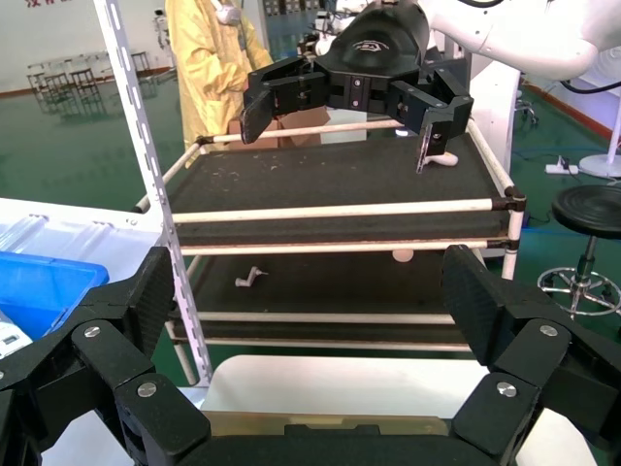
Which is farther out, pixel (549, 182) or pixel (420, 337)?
Pixel (549, 182).

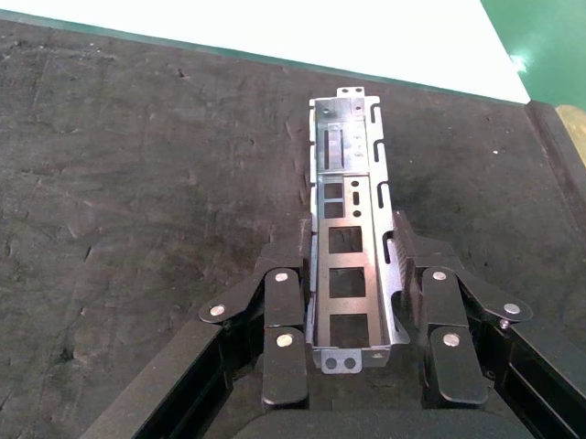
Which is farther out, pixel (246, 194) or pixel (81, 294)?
Pixel (246, 194).

